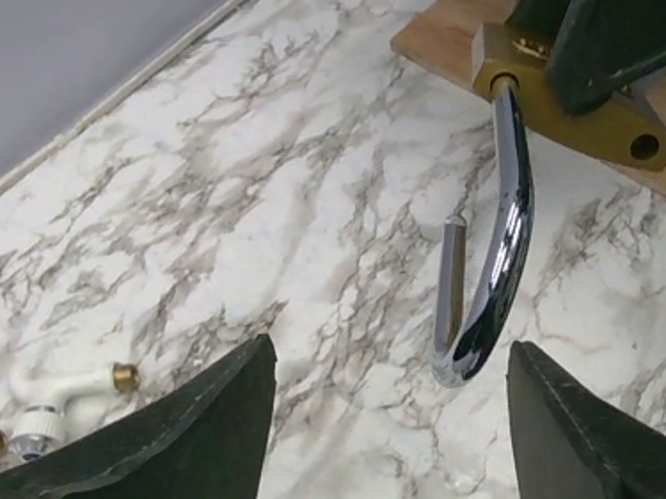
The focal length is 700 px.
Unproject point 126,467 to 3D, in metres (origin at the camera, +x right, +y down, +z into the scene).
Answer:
(-0.024, 0.025, 0.083)

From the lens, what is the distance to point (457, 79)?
2.455 ft

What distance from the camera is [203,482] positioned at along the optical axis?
10.1cm

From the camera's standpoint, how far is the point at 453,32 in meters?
0.78

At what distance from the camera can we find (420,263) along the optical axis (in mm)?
630

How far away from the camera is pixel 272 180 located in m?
0.71

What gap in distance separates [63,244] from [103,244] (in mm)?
41

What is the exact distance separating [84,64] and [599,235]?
1.860 feet

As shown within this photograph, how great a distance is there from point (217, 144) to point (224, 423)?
662 mm

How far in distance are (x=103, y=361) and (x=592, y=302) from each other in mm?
426

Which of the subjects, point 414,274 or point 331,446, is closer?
point 331,446

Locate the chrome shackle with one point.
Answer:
(503, 228)

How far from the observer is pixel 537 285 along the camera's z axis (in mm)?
599

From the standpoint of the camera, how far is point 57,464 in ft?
0.28

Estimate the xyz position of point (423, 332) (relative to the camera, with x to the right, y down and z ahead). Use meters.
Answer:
(0.078, 0.072, 0.591)

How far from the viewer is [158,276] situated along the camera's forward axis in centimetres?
66.7

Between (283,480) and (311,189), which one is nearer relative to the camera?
(283,480)

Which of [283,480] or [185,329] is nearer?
[283,480]
